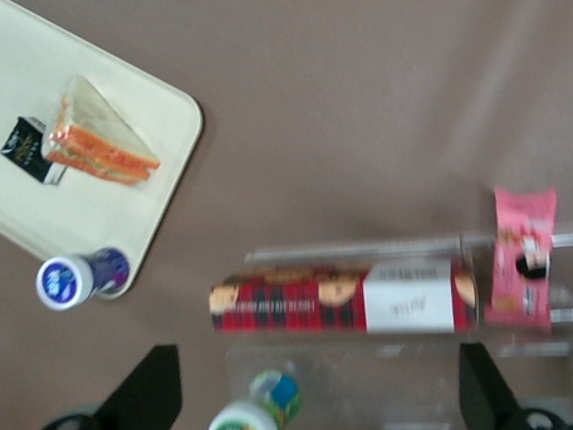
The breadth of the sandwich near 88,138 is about 11.1cm.
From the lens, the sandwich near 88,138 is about 49.6cm away.
